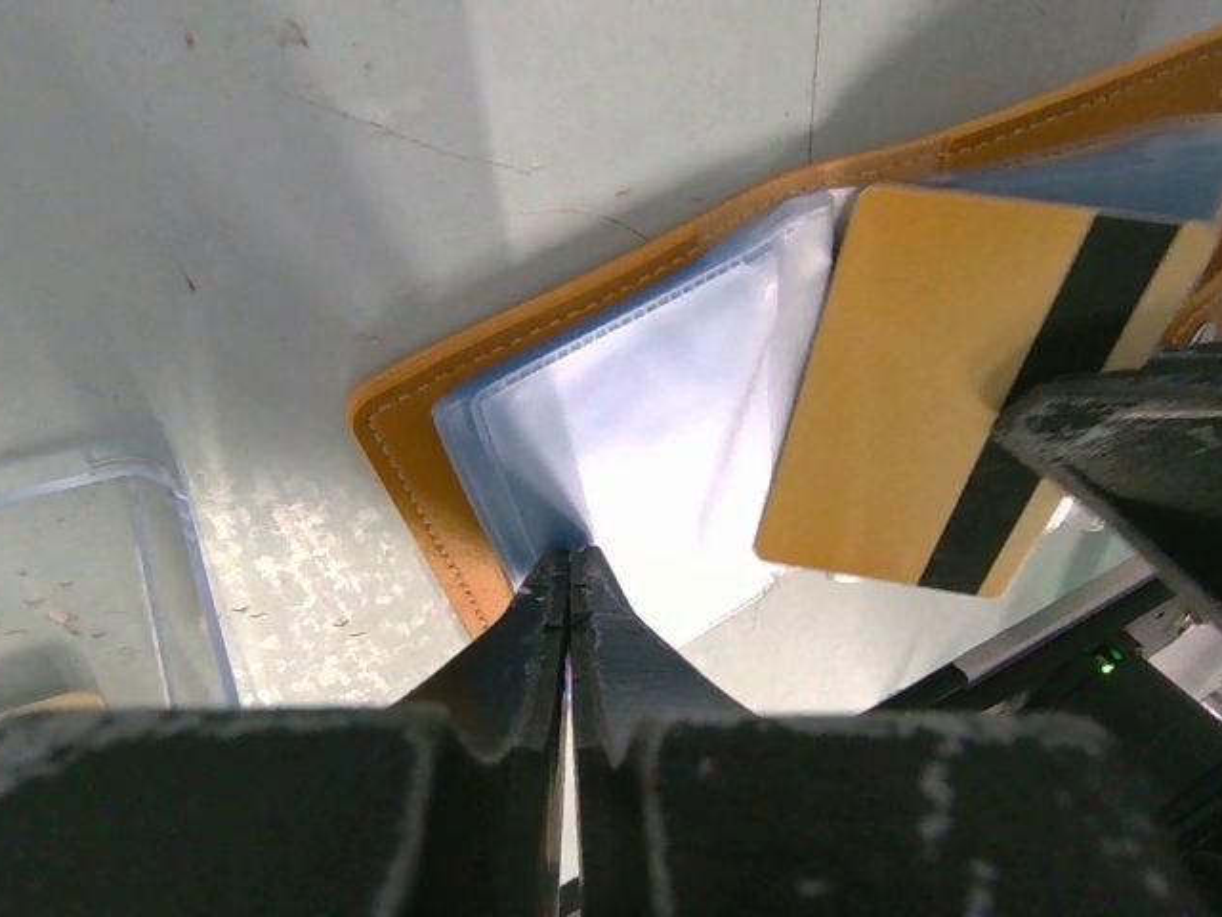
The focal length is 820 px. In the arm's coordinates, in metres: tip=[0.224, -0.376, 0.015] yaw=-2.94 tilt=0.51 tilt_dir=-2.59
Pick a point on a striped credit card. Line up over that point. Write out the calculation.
Striped credit card: pixel (999, 295)
Spot straight below the gripper: (547, 537)
Error right in the image ≈ 0.071 m
Error up in the image ≈ 0.045 m
Image right, in the arm's axes = (cos(yaw), sin(yaw)) = (cos(-2.94), sin(-2.94)) = (-0.980, -0.200)
Image up, in the arm's axes = (-sin(yaw), cos(yaw)) = (0.200, -0.980)
Move = error right * image right + error up * image up = 0.071 * (-0.980, -0.200) + 0.045 * (0.200, -0.980) = (-0.061, -0.058) m
Goal = tip + move = (0.224, -0.376) + (-0.061, -0.058) = (0.163, -0.434) m
Distance to move = sqrt((-0.061)^2 + (-0.058)^2) = 0.084 m
Lined up before the move (within 0.02 m)? 0.084 >= 0.02, so no
